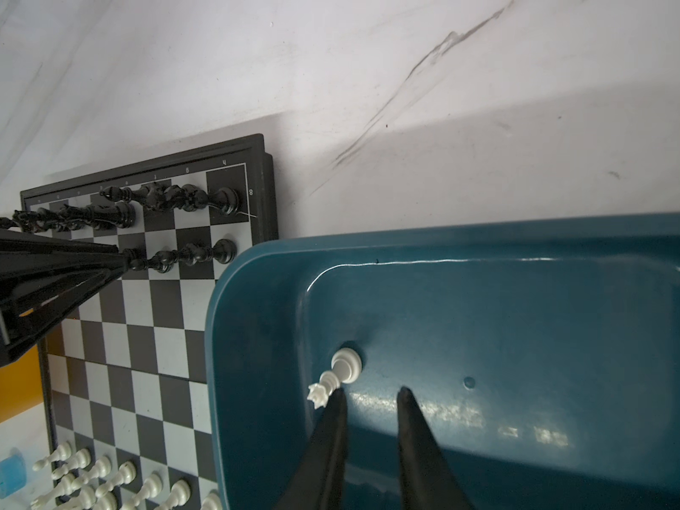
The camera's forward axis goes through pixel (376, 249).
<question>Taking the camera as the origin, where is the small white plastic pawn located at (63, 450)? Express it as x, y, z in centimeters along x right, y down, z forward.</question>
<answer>[-30.6, 19.7, 28.6]</answer>
